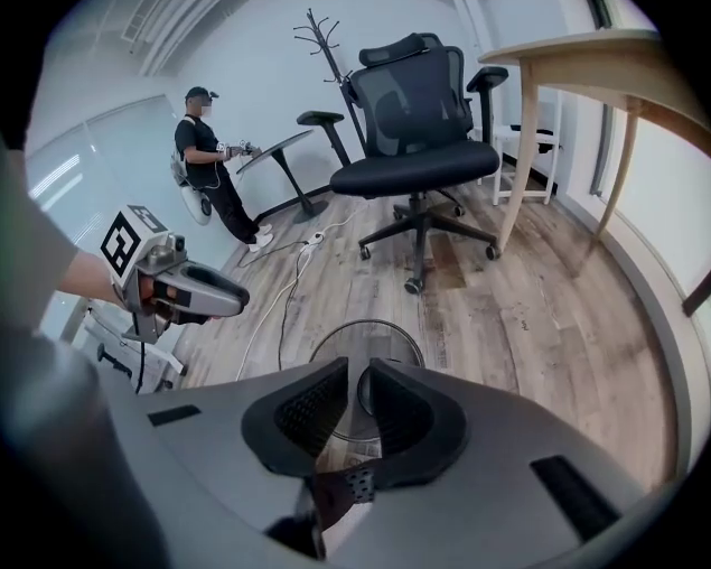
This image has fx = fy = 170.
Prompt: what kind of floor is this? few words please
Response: wood-look plank flooring

Prompt: For pixel (293, 291) and pixel (394, 148), which is farther from the camera?
Response: pixel (293, 291)

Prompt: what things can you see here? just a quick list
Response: office chair, tables, coat rack, person, grippers, cables

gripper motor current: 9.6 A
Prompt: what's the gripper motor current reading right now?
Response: the gripper motor current is 9.6 A.

Prompt: checking depth order, pixel (235, 373) or the black office chair near (418, 132) nearer the camera?
Response: the black office chair near (418, 132)

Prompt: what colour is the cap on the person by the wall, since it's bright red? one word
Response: black

